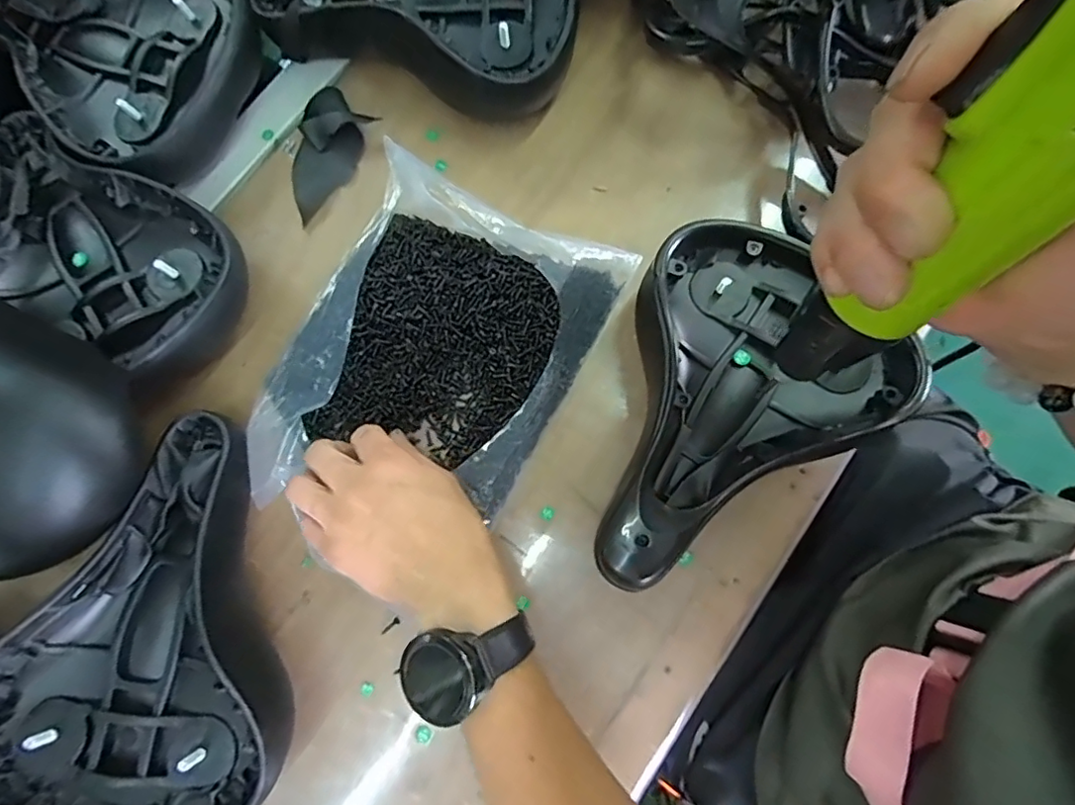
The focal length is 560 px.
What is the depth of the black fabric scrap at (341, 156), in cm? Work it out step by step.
Opposite edges: (355, 113), (304, 227)
Physical size: about 10.0 cm
Size in the image = sqrt((355 - 304)^2 + (227 - 113)^2) = 125 px
Depth = focal length * physical size / size in the image = 560 * 10.0 / 125 = 44.8 cm
